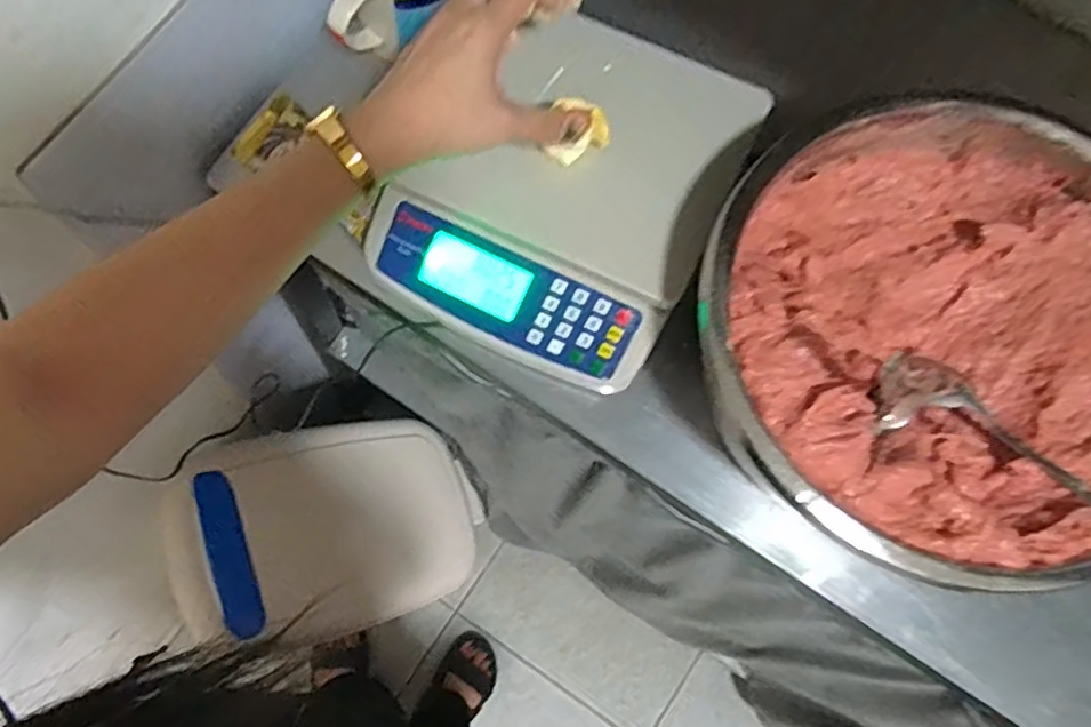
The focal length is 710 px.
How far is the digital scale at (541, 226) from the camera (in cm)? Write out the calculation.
Opposite edges: (628, 33), (483, 343)
Real size ~ 24.7 cm
Apparent size = sqrt((628 - 483)**2 + (343 - 33)**2) = 342 px
Depth = focal length * real size / apparent size = 710 * 24.7 / 342 = 51.3 cm
